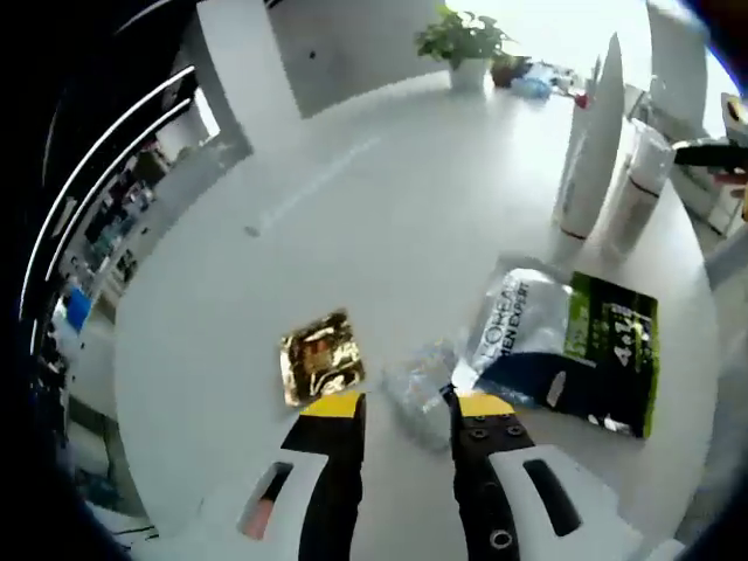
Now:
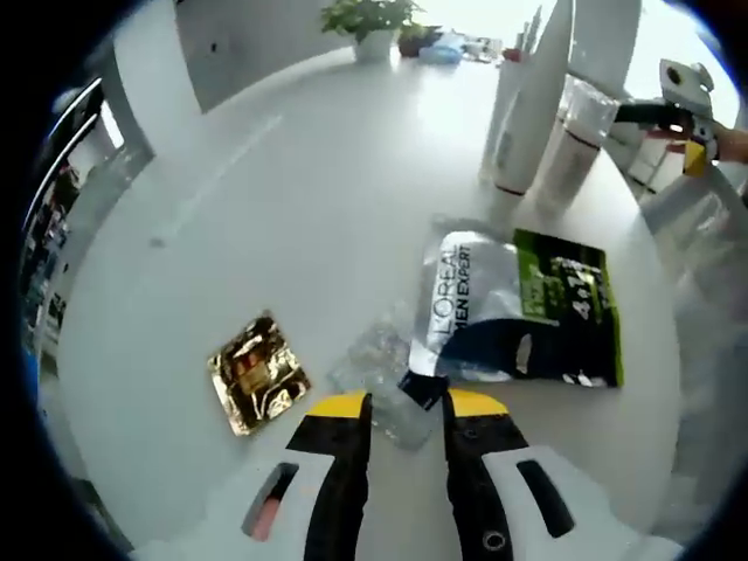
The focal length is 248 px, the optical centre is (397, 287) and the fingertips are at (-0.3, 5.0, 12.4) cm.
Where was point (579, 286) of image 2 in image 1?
[624, 333]
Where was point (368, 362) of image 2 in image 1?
[420, 369]
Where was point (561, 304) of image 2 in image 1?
[602, 347]
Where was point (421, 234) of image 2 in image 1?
[488, 267]
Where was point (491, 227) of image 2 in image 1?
[552, 267]
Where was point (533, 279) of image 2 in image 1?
[581, 321]
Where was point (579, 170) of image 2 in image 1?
[639, 218]
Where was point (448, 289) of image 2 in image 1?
[501, 319]
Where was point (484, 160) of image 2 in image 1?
[557, 200]
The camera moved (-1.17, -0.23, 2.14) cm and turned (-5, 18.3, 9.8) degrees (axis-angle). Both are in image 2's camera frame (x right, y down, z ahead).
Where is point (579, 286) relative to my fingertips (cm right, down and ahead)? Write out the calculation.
Match in image 1: (624, 333)
Lens distortion: too large to triangulate
Depth by eye ≈ 14.5 cm
Right of the camera ≈ 13.2 cm
Down from the camera ≈ 0.0 cm
Offset = (right, down, depth) − fingertips = (13.2, 0.0, 14.5) − (-0.3, 5.0, 12.4) = (13.5, -5.0, 2.1) cm
Between the fingers? no
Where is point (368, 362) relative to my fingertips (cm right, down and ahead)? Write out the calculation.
Match in image 1: (420, 369)
Lens distortion: too large to triangulate
Depth by eye ≈ 13.1 cm
Right of the camera ≈ -1.6 cm
Down from the camera ≈ 4.1 cm
Offset = (right, down, depth) − fingertips = (-1.6, 4.1, 13.1) − (-0.3, 5.0, 12.4) = (-1.3, -0.9, 0.7) cm
Between the fingers? maybe
